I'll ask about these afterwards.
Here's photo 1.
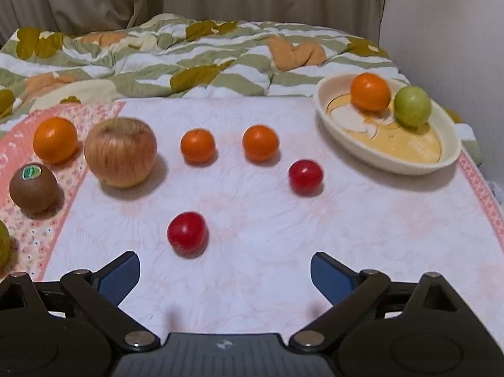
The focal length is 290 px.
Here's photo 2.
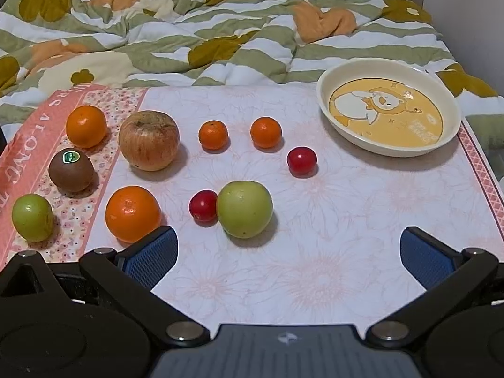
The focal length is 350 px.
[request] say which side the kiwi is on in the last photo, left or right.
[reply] left
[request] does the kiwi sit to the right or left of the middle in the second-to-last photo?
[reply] left
